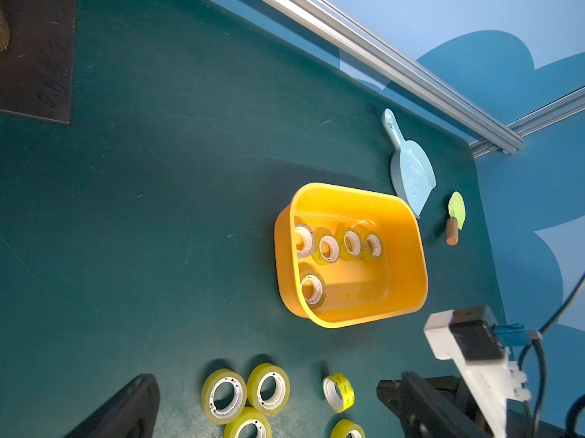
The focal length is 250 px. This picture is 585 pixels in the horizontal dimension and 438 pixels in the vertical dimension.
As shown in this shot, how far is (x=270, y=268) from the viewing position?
0.316m

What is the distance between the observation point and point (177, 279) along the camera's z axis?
0.833 feet

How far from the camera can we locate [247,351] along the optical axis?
0.904 ft

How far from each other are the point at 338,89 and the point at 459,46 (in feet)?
0.791

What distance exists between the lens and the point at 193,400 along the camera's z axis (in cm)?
23.6

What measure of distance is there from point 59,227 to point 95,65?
0.169 m

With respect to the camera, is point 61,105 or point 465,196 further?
point 465,196

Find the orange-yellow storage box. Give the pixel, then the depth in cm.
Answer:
(403, 234), 41.0 cm

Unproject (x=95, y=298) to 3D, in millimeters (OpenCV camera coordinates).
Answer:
(-182, 69, 213)

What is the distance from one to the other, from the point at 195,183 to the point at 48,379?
21.1cm

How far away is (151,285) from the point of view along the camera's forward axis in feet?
0.788

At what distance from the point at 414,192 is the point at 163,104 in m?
0.465

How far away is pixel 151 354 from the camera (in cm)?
22.6

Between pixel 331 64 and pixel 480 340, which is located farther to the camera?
pixel 331 64

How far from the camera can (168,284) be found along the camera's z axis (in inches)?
9.78

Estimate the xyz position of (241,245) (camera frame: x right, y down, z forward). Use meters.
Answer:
(-0.064, 0.033, 0.302)

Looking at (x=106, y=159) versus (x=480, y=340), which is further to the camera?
(x=106, y=159)

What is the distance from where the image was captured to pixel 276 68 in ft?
1.320
